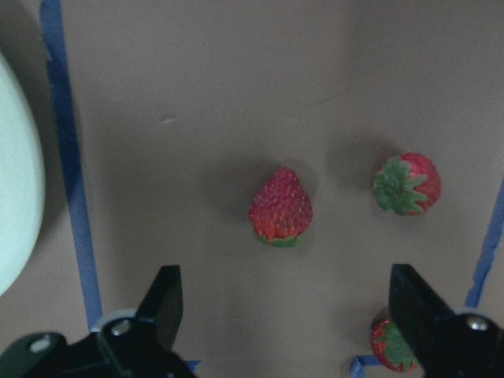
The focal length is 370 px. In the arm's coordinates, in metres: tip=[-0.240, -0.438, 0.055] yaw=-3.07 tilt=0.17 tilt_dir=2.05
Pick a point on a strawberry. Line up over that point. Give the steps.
Strawberry: pixel (280, 214)
Where the gripper would land: (279, 247)
Gap right in the image ≈ 0.001 m
Gap up in the image ≈ 0.018 m
Image right, in the arm's axes = (cos(yaw), sin(yaw)) = (cos(-3.07), sin(-3.07)) = (-0.997, -0.072)
Image up, in the arm's axes = (-sin(yaw), cos(yaw)) = (0.072, -0.997)
Move = gap right × image right + gap up × image up = 0.001 × (-0.997, -0.072) + 0.018 × (0.072, -0.997) = (0.000, -0.018) m
New position = tip + move = (-0.240, -0.438) + (0.000, -0.018) = (-0.240, -0.456) m
Distance to move = √(0.000² + (-0.018)²) = 0.018 m
Already lined up (within 0.02 m)? 0.018 < 0.02, so yes
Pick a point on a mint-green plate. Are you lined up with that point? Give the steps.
Mint-green plate: pixel (21, 163)
Where the gripper would land: (279, 247)
Gap right in the image ≈ -0.120 m
Gap up in the image ≈ 0.046 m
Image right, in the arm's axes = (cos(yaw), sin(yaw)) = (cos(-3.07), sin(-3.07)) = (-0.997, -0.072)
Image up, in the arm's axes = (-sin(yaw), cos(yaw)) = (0.072, -0.997)
Move = gap right × image right + gap up × image up = -0.120 × (-0.997, -0.072) + 0.046 × (0.072, -0.997) = (0.123, -0.037) m
New position = tip + move = (-0.240, -0.438) + (0.123, -0.037) = (-0.117, -0.475) m
Distance to move = √(0.123² + (-0.037)²) = 0.128 m
Lined up (within 0.02 m)? 0.128 ≥ 0.02, so no
